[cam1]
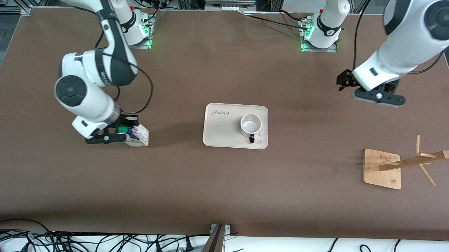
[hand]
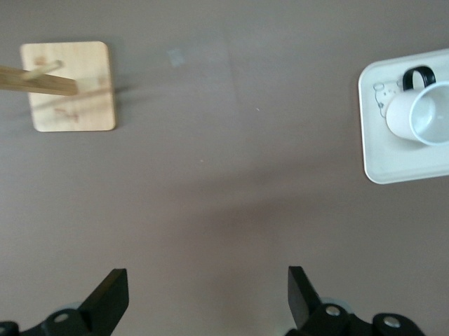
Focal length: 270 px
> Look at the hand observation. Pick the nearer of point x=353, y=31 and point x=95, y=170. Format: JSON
{"answer": "point x=353, y=31"}
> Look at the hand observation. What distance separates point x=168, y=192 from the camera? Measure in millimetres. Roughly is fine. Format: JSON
{"answer_mm": 547}
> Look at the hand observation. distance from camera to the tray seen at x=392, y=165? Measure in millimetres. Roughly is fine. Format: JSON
{"answer_mm": 508}
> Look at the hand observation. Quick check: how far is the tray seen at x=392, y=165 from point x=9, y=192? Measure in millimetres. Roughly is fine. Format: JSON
{"answer_mm": 775}
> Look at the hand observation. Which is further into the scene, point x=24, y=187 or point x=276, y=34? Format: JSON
{"answer": "point x=24, y=187"}
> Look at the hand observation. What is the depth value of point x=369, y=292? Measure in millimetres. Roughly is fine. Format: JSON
{"answer_mm": 565}
